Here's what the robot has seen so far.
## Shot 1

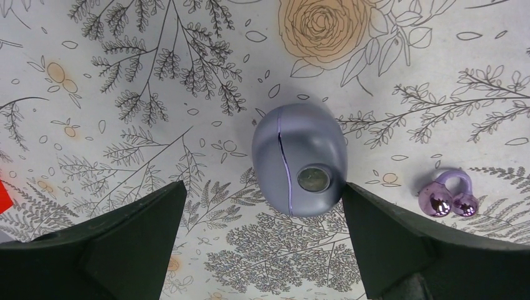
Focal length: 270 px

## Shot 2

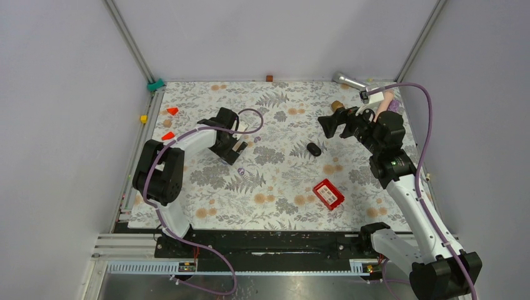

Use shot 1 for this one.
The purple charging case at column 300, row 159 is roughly 4.9 centimetres across.
